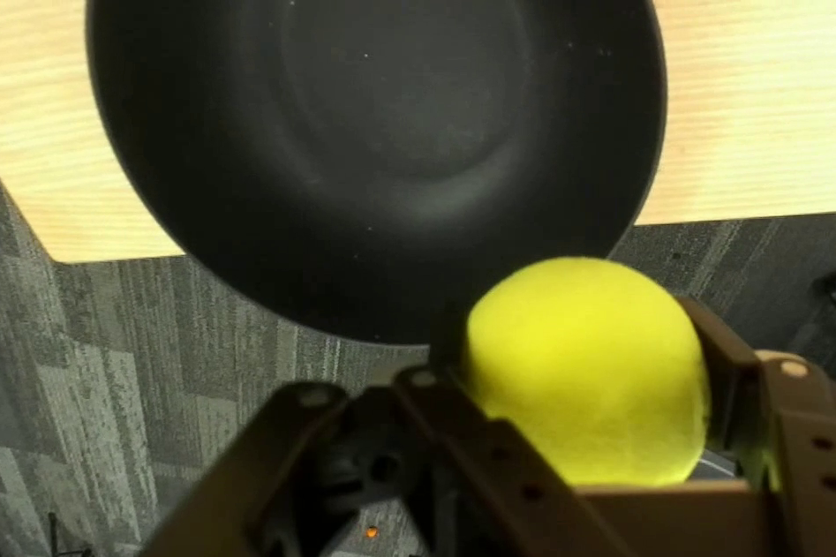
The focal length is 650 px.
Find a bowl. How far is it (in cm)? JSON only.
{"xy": [402, 97], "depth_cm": 25.4}
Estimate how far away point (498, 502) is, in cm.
8.3
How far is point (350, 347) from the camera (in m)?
1.495
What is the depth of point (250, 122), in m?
0.253
